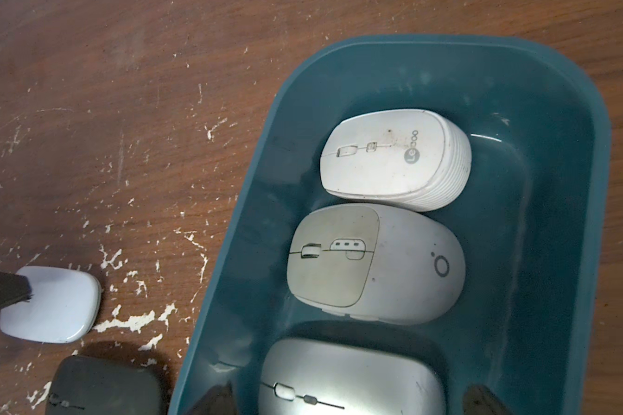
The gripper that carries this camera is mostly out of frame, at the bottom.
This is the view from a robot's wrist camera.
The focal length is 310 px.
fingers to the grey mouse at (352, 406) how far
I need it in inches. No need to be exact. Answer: Around 3 inches to the grey mouse at (352, 406).
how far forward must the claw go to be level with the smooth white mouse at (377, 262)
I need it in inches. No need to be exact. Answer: Still 3 inches.
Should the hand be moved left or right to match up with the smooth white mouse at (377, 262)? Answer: It's right for the smooth white mouse at (377, 262).
